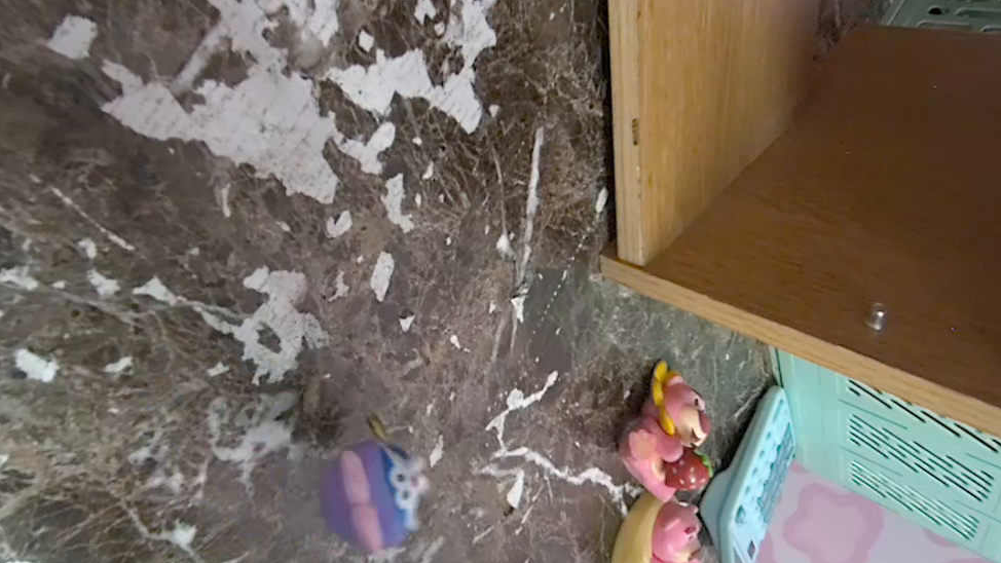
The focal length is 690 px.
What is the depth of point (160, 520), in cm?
20.0
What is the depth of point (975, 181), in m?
0.286
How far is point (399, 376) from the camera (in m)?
0.248
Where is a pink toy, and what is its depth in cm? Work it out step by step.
Pixel: (657, 446)
Edges: (649, 491), (695, 393)
Span in pixels = √((695 − 649)² + (491 − 393)²) = 108 px
Actual span ≈ 5.5 cm
Distance from the camera = focal length × actual span ÷ span in pixels = 690 × 5.5 ÷ 108 = 35.1 cm
